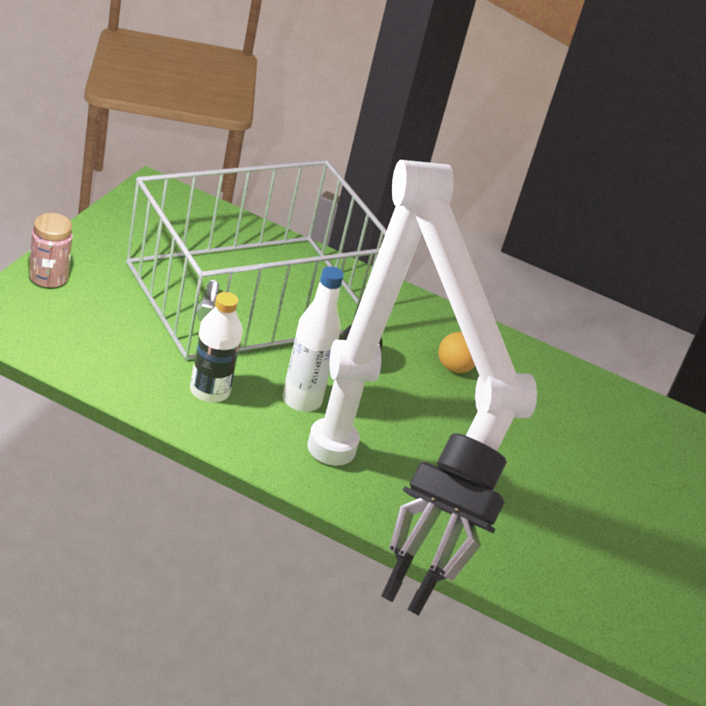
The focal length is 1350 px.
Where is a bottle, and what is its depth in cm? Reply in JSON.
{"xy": [217, 351], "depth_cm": 189.0}
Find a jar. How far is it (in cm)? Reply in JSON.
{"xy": [51, 250], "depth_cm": 202.5}
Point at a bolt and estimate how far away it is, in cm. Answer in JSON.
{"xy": [207, 300], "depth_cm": 208.3}
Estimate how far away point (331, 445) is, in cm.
187.9
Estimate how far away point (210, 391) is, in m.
1.94
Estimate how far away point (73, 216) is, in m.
3.83
